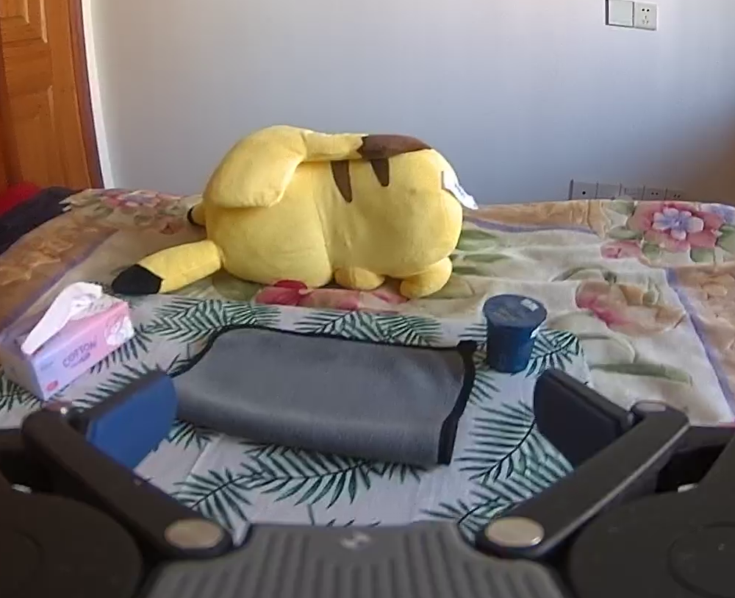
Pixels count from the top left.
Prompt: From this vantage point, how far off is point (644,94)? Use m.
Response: 1.44

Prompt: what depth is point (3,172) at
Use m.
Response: 0.89

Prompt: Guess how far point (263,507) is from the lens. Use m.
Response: 0.41

